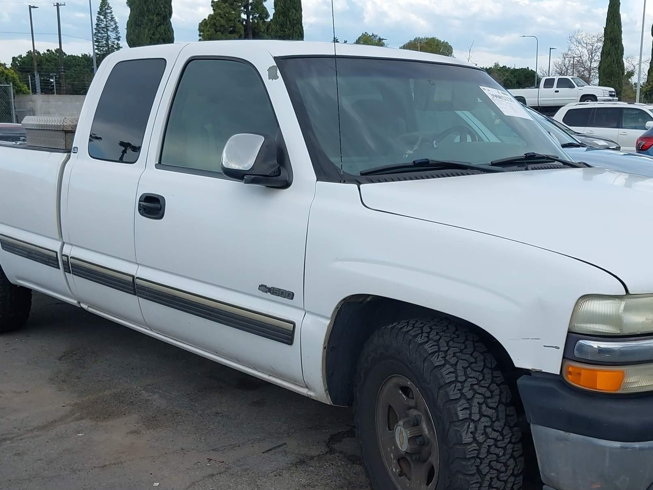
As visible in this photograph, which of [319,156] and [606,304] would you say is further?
[319,156]

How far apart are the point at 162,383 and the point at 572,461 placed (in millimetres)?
3109

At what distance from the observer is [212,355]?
13.2 feet

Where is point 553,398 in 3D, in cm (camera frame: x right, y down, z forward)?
(69, 47, 244)

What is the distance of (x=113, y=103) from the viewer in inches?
182

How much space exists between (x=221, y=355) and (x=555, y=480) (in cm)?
190

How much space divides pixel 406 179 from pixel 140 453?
1895 millimetres

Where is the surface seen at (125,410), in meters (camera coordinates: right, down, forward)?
(-1.11, 0.92, 4.59)

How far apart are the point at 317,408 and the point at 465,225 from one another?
2.07 m

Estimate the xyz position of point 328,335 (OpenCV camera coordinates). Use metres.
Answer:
(0.01, 0.36, 3.22)

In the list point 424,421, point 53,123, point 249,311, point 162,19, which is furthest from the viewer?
point 162,19

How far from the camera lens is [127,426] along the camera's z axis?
14.2ft

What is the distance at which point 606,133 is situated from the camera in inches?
659

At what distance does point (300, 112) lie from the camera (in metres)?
3.50

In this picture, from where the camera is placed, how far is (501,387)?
8.81 feet

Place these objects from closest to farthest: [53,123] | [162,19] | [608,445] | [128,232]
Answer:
1. [608,445]
2. [128,232]
3. [53,123]
4. [162,19]

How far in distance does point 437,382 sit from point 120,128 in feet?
8.47

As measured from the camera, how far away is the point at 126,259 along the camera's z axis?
4.32 metres

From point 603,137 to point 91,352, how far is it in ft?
44.0

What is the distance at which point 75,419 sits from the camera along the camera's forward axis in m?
4.46

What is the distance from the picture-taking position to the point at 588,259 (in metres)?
2.47

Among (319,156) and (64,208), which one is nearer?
(319,156)

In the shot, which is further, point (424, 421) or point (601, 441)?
point (424, 421)
